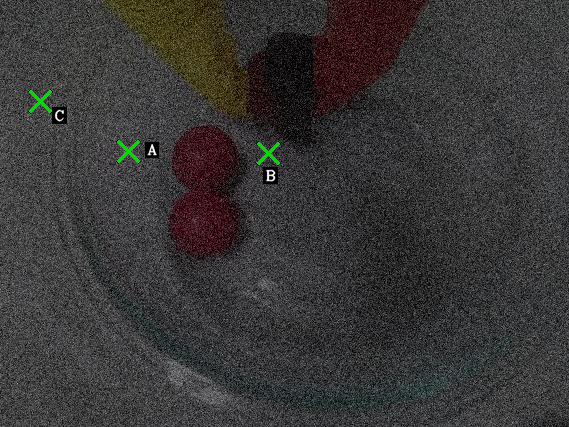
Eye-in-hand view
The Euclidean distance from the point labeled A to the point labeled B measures 7.7 centimeters.
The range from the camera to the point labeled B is 11.7 centimeters.
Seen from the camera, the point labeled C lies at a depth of 11.9 centimeters.
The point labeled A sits 12.0 centimeters from the camera.
